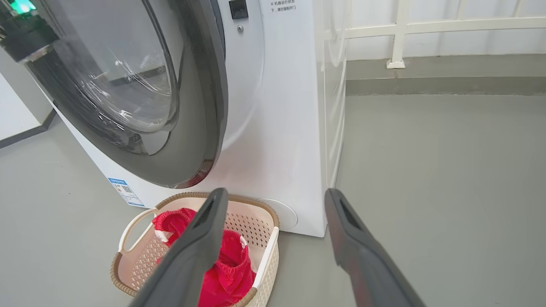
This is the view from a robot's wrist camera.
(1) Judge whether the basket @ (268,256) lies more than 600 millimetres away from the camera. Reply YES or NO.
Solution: NO
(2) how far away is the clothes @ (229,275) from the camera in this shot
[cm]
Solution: 41.1 centimetres
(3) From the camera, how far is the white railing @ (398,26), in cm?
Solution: 108.2 centimetres
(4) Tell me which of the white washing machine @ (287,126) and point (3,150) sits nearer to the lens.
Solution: the white washing machine @ (287,126)
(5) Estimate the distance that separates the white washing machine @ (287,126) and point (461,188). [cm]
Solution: 55.2 centimetres
